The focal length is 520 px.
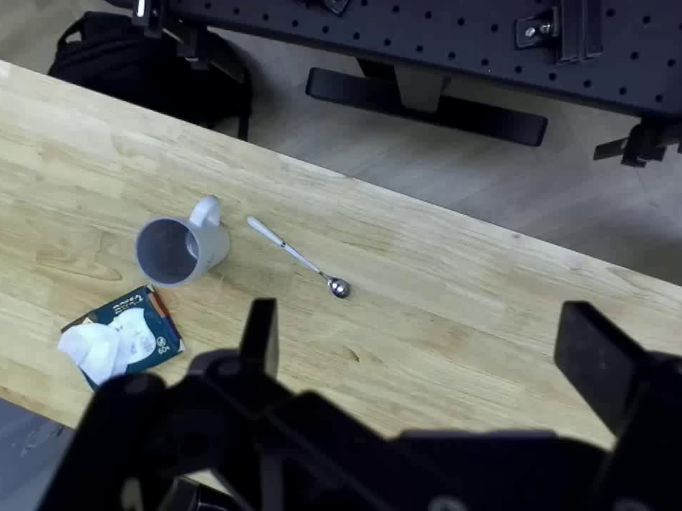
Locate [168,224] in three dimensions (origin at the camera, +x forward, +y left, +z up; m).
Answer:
(0.659, 0.220, 0.040)

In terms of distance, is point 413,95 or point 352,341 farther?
point 413,95

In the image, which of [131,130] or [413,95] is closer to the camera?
[131,130]

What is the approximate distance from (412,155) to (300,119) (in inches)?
12.35

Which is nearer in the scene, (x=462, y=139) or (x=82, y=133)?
(x=82, y=133)

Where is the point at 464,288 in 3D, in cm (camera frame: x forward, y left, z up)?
(69.8, -16.3, -4.4)

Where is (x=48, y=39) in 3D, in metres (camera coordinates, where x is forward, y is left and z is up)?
(1.542, 0.879, 0.651)

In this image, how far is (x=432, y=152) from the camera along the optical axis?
1.352m

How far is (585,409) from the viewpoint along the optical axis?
697 millimetres

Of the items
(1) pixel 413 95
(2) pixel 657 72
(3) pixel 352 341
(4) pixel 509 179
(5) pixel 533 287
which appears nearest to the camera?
(2) pixel 657 72

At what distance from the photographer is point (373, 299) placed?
0.718 meters

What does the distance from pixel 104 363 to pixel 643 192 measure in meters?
1.248

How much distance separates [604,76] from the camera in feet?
1.517

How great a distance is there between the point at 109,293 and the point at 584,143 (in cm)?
112.5

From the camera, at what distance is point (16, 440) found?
1.185 meters

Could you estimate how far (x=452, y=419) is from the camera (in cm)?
72.5

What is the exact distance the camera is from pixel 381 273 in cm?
71.2

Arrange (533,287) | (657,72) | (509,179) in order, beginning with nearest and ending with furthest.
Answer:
(657,72) → (533,287) → (509,179)

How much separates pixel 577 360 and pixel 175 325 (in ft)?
2.278

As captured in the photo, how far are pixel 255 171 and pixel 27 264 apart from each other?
0.396 metres

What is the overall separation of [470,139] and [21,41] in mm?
1363

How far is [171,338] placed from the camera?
745 mm

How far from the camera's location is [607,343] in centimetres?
13.6
